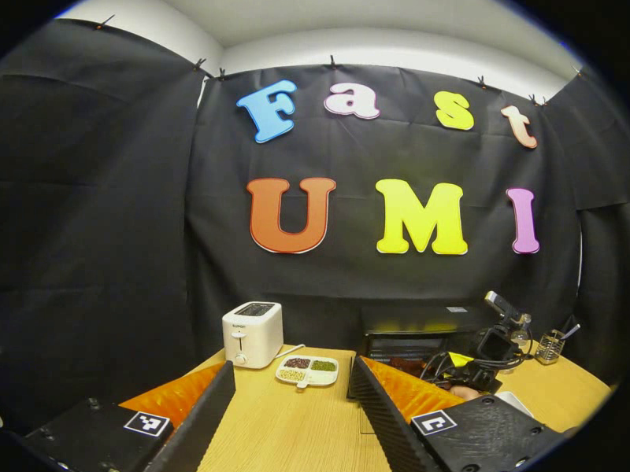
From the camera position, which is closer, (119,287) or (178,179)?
(119,287)

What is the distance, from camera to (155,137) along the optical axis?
0.65 m

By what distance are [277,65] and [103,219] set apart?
106.9cm

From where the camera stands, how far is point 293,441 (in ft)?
0.92

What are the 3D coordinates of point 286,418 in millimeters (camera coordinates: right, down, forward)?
(-46, 387, 351)

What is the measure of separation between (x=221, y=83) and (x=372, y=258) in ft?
3.53

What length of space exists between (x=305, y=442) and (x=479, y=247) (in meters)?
0.84

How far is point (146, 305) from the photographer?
0.62 metres

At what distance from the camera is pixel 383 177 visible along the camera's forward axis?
0.85 m

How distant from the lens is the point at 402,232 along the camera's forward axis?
811 mm

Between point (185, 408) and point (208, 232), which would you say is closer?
point (185, 408)

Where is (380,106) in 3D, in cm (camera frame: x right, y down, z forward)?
(28.0, -61.3, 89.4)

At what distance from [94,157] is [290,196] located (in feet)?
2.18

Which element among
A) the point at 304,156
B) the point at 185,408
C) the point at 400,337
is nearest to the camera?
the point at 185,408

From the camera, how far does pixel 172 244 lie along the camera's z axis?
73.2 centimetres

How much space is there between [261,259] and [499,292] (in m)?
0.88

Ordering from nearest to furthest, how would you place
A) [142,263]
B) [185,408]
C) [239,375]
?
[185,408] < [239,375] < [142,263]

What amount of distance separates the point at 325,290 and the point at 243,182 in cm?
52.6

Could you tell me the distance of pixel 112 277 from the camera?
1.737ft

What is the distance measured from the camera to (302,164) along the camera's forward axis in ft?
2.88

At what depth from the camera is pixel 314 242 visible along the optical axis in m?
0.83

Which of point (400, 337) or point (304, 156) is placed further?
point (304, 156)

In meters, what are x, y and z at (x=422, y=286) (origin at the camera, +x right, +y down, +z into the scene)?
(0.364, 0.186, 0.775)
